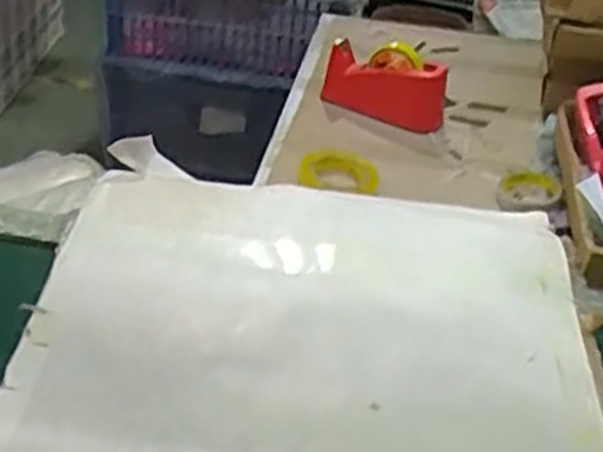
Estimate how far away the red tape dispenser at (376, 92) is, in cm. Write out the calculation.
Edge pixels: (325, 70), (444, 105)
True size ≈ 19.7 cm
Size in pixels = √((444 − 325)² + (105 − 70)²) = 124 px
Focal length ≈ 850 px
Distance from the camera = focal length × true size ÷ size in pixels = 850 × 19.7 ÷ 124 = 135.0 cm
